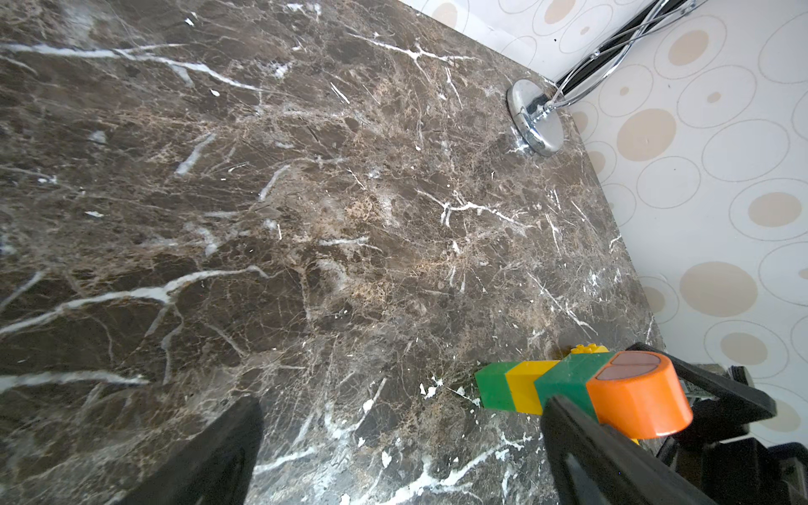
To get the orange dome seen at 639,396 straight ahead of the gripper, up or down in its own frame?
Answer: down
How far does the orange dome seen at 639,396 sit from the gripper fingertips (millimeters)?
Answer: ~165 millimeters
